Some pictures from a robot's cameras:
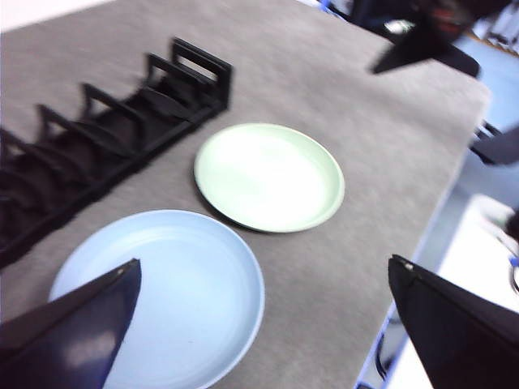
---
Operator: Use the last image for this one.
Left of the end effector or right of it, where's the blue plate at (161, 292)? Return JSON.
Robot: {"result": "left"}
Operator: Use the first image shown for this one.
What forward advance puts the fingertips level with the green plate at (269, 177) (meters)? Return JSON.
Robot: {"result_m": 0.380}
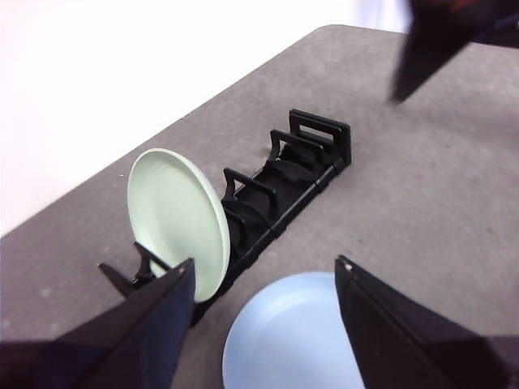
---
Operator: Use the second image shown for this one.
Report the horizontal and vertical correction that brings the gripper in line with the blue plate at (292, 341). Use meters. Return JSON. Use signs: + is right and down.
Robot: {"right_m": 0.031, "down_m": 0.238}
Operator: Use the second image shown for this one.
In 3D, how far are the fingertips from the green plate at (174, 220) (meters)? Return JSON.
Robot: {"result_m": 0.374}
